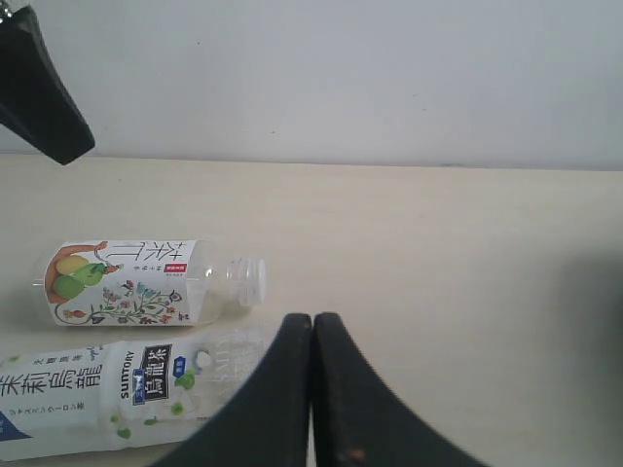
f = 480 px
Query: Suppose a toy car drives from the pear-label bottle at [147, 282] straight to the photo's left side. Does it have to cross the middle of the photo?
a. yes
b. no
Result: b.
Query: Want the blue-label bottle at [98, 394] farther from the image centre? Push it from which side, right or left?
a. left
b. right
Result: b.
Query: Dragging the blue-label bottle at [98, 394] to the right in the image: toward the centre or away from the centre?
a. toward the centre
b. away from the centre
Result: a.
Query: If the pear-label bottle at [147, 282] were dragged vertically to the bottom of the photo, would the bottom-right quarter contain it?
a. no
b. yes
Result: a.
